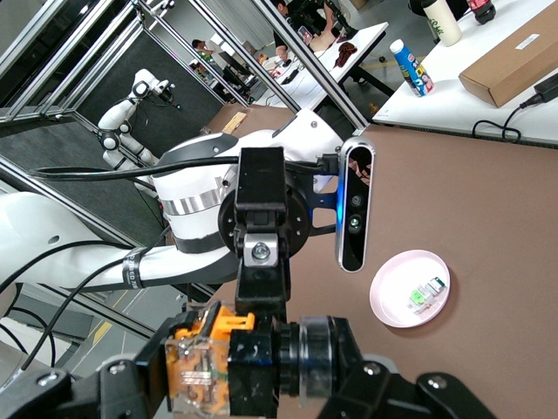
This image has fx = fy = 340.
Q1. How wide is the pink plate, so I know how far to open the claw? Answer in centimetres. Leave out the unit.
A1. 17.0

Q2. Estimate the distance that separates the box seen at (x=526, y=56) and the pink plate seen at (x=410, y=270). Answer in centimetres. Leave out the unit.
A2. 60.2

